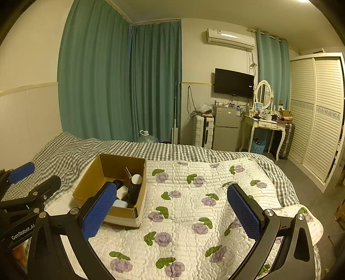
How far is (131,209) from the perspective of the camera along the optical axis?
0.272 meters

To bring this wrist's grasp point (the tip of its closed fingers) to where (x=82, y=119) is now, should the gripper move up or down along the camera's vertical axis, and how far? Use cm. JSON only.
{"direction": "up", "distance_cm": 30.1}

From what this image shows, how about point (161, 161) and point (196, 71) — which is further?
point (196, 71)

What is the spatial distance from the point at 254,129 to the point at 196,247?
224.2cm

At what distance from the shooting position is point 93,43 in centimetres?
99.7

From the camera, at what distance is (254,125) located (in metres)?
1.752

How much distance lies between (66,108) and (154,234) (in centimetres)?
122.6

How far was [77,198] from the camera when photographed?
263 millimetres

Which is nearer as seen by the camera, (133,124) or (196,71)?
(196,71)

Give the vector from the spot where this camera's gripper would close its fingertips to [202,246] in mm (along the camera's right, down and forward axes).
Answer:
(76, 230, 137)

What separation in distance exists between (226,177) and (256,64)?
2.435 metres

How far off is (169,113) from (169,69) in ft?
2.646

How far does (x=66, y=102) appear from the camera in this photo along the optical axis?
34.34 inches

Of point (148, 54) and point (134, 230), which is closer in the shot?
point (134, 230)

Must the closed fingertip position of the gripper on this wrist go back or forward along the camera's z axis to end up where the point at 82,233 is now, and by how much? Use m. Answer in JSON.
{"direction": "back", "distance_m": 0.080}

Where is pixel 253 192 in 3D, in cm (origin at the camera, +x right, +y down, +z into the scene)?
(27.0, 16.3, 36.8)

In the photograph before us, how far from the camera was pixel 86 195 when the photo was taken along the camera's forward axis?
33.2 cm

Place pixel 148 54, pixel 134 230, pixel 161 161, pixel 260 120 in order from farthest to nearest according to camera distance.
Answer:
pixel 148 54
pixel 260 120
pixel 161 161
pixel 134 230

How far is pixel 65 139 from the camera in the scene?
79.0cm

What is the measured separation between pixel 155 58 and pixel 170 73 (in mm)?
398

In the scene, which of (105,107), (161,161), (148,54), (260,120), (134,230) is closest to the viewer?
(134,230)

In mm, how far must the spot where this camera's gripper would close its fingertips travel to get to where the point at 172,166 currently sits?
419

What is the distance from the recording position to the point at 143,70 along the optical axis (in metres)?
2.123

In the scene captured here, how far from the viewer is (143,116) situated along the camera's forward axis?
2.426 metres

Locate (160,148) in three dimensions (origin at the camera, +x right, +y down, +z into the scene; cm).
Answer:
(-6.2, 2.3, 69.1)

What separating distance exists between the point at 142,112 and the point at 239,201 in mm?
2489

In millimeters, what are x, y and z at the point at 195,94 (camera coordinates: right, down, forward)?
(384, -864, 2151)
